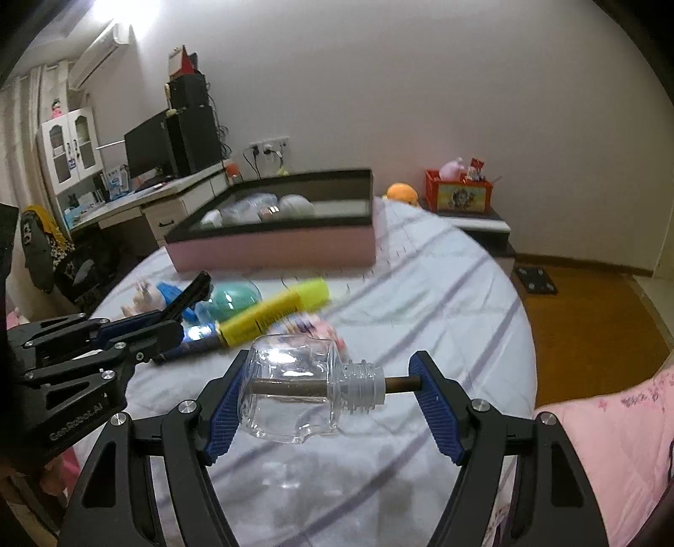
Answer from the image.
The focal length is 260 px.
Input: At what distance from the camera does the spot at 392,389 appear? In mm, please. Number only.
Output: 96
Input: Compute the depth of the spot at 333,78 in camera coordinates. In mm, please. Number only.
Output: 1002
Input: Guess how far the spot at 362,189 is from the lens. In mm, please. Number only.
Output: 443
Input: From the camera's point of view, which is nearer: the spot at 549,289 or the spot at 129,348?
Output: spot at 129,348
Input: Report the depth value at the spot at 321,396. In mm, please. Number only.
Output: 95
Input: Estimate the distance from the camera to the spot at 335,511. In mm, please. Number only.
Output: 99
